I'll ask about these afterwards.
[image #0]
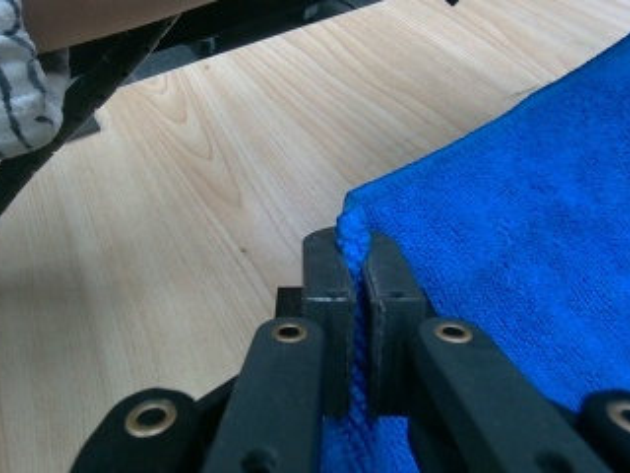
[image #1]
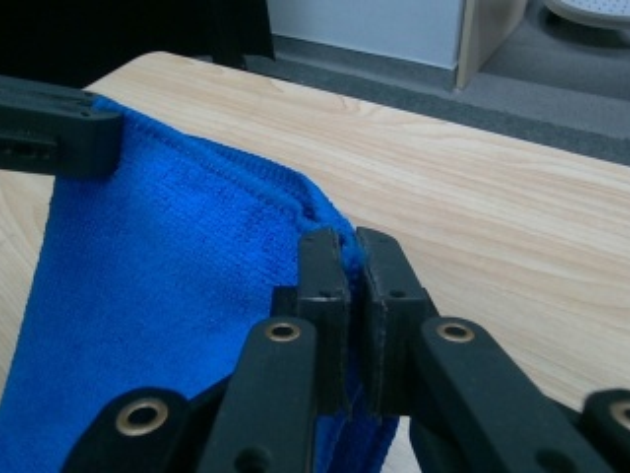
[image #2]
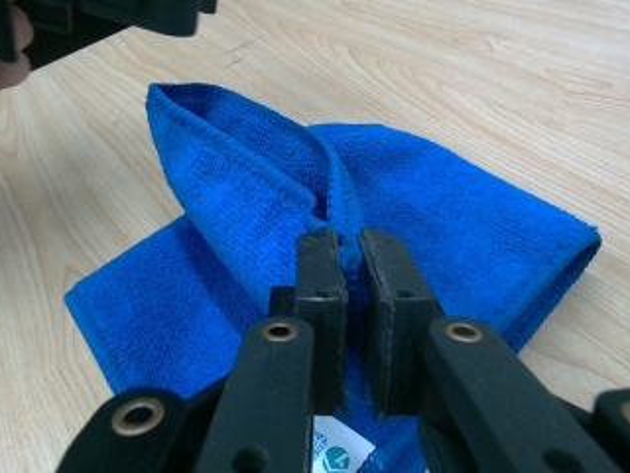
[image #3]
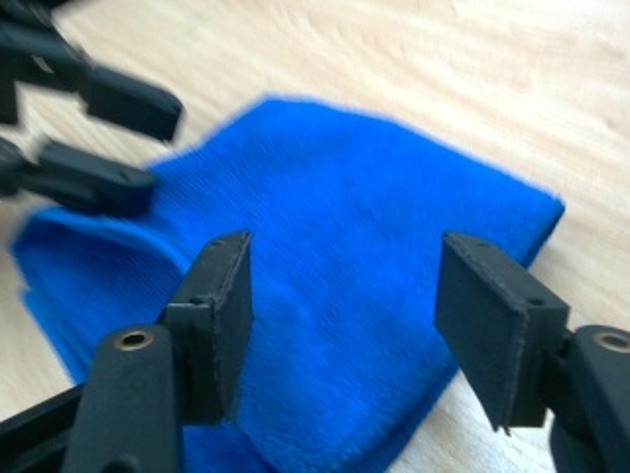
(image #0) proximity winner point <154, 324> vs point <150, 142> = point <154, 324>
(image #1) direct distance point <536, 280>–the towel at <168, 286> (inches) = 7.8
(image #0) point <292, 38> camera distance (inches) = 12.4
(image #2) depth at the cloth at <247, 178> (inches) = 4.6
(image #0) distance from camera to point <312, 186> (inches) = 8.7
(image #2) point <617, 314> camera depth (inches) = 6.0
